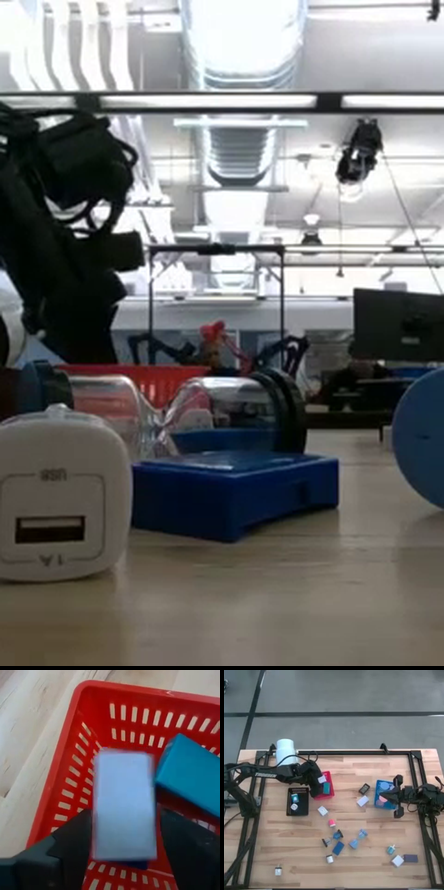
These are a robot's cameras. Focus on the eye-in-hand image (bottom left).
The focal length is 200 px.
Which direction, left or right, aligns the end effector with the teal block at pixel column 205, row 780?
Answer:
Right
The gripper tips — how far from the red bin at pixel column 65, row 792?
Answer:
3.7 centimeters
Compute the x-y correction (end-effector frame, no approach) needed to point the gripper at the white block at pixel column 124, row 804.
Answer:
Left by 0.2 centimeters, then up by 0.9 centimeters
